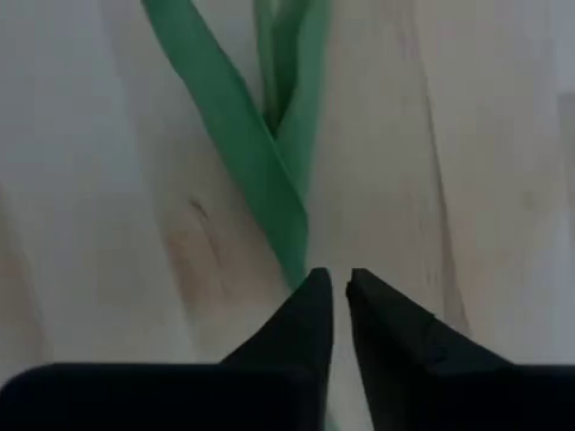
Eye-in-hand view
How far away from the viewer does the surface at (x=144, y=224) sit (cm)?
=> 12 cm
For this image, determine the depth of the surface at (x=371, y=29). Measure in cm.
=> 12 cm
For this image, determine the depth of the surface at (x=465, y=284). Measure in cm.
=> 14 cm
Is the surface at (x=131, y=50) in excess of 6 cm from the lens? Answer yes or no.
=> yes
